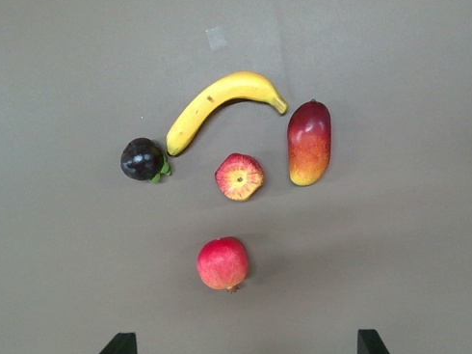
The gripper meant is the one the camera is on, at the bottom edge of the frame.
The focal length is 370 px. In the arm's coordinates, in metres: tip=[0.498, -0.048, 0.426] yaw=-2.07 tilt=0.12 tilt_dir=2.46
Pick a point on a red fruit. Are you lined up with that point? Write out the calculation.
Red fruit: at (222, 258)
Going straight down, the gripper lands at: (273, 180)
Gap right in the picture ≈ -0.075 m
Gap up in the picture ≈ -0.106 m
Picture right, in the arm's axes = (cos(yaw), sin(yaw)) = (cos(-2.07), sin(-2.07)) = (-0.479, -0.878)
Picture up, in the arm's axes = (-sin(yaw), cos(yaw)) = (0.878, -0.479)
Move = gap right × picture right + gap up × picture up = -0.075 × (-0.479, -0.878) + (-0.106) × (0.878, -0.479) = (-0.057, 0.117) m
Goal = tip + move = (0.498, -0.048) + (-0.057, 0.117) = (0.441, 0.069) m
Length of the move = √((-0.057)² + 0.117²) = 0.130 m
Lined up (within 0.02 m)? 0.130 ≥ 0.02, so no
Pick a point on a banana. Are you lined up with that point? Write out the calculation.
Banana: at (239, 85)
Going straight down, the gripper lands at: (273, 180)
Gap right in the picture ≈ -0.043 m
Gap up in the picture ≈ 0.142 m
Picture right, in the arm's axes = (cos(yaw), sin(yaw)) = (cos(-2.07), sin(-2.07)) = (-0.479, -0.878)
Picture up, in the arm's axes = (-sin(yaw), cos(yaw)) = (0.878, -0.479)
Move = gap right × picture right + gap up × picture up = -0.043 × (-0.479, -0.878) + 0.142 × (0.878, -0.479) = (0.145, -0.030) m
Goal = tip + move = (0.498, -0.048) + (0.145, -0.030) = (0.643, -0.078) m
Length of the move = √(0.145² + (-0.030)²) = 0.148 m
Lined up (within 0.02 m)? 0.148 ≥ 0.02, so no
